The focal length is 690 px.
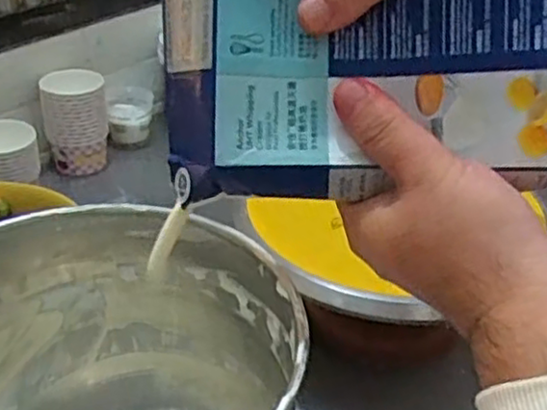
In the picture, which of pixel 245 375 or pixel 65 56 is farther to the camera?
pixel 65 56

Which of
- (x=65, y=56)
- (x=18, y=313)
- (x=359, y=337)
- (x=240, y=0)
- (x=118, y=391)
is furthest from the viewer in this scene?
(x=65, y=56)

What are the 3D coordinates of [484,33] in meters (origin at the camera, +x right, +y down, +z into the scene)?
(0.089, -0.073, 0.297)

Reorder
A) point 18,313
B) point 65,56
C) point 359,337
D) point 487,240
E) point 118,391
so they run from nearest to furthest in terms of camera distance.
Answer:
point 487,240 → point 18,313 → point 118,391 → point 359,337 → point 65,56

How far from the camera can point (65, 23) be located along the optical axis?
0.926 metres

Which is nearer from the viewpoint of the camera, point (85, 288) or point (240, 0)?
point (240, 0)

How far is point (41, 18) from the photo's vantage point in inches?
34.88

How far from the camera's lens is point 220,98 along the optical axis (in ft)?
0.996

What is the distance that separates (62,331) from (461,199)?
29.6 centimetres

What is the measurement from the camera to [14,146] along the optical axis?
2.613 feet

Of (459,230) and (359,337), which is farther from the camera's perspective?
(359,337)

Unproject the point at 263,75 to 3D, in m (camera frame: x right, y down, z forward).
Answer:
(-0.005, -0.057, 0.308)

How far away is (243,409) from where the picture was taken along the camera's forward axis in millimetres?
459

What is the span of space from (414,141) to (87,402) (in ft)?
1.035

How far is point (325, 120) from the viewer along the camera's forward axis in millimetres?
309

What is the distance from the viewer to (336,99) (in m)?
0.305

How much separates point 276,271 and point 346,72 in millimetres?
115

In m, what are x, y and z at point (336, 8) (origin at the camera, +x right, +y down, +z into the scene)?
(0.027, -0.083, 0.294)

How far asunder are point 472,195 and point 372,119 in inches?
2.04

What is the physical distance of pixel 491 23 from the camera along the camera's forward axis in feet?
0.970

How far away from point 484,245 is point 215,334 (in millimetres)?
229

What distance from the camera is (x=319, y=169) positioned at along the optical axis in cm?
30.7

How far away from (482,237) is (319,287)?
0.293 meters
